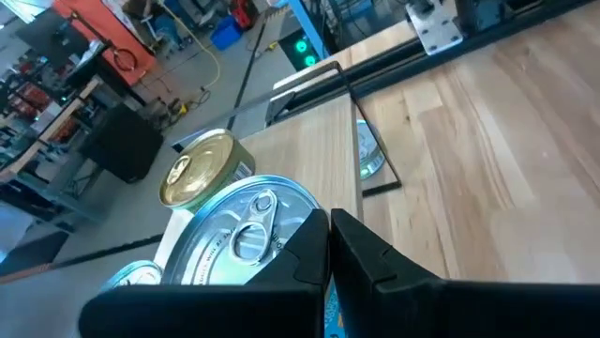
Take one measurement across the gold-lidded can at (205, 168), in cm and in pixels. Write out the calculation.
Actual size ≈ 8.7 cm
Opposite edges: (160, 199), (241, 144)
Apparent size = √((241 - 160)² + (199 - 144)²) = 98 px
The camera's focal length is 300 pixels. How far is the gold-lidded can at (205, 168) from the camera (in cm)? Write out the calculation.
Depth = focal length · actual size / apparent size = 300 · 8.7 / 98 = 26.6 cm
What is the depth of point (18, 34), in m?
2.994
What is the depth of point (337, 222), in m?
0.092
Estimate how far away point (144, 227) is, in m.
2.432
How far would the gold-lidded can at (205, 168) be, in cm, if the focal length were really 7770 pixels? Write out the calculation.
Depth = focal length · actual size / apparent size = 7770 · 8.7 / 98 = 689.8 cm
